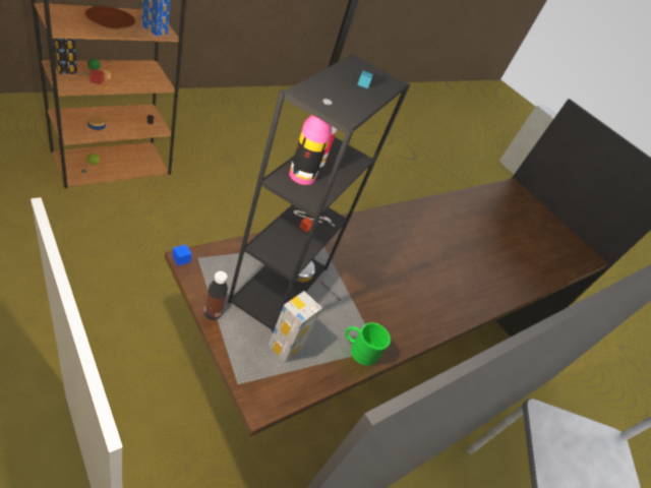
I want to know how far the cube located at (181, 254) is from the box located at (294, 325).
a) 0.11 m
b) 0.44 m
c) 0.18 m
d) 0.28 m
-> b
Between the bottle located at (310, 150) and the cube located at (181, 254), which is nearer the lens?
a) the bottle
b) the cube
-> a
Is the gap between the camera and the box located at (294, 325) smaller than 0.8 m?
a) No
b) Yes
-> a
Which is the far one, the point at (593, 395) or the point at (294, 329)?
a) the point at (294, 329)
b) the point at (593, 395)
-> b
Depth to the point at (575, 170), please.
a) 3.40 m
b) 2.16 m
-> b
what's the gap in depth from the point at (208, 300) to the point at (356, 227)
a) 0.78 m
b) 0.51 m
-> b
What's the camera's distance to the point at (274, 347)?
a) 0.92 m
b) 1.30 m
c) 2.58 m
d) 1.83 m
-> b
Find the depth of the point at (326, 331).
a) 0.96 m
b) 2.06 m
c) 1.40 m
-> c
